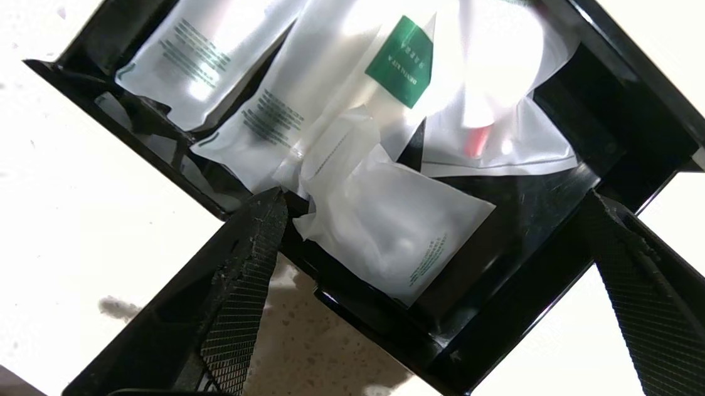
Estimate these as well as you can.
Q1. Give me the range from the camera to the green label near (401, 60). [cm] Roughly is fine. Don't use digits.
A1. Seventeen centimetres.

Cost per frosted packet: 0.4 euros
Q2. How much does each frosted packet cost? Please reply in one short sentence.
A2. Each frosted packet costs 0.4 euros.

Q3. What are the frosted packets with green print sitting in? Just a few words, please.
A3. A black tray

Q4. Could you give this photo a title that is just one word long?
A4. Packets

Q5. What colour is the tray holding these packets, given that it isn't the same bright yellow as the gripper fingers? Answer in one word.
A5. Black; the gripper fingers aren't yellow either.

